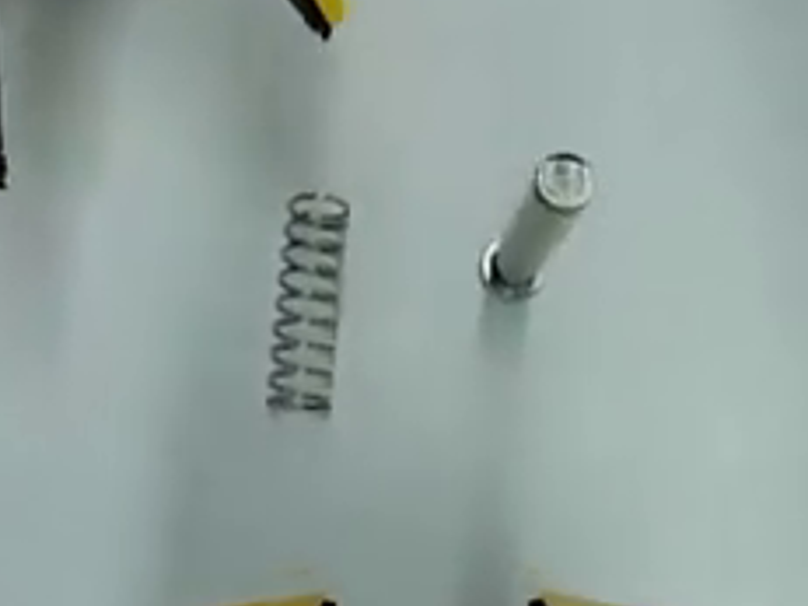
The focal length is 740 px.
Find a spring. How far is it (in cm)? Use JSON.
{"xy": [313, 260], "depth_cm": 18.5}
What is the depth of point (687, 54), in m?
0.210
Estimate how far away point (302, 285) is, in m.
0.183
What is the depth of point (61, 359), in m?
0.175
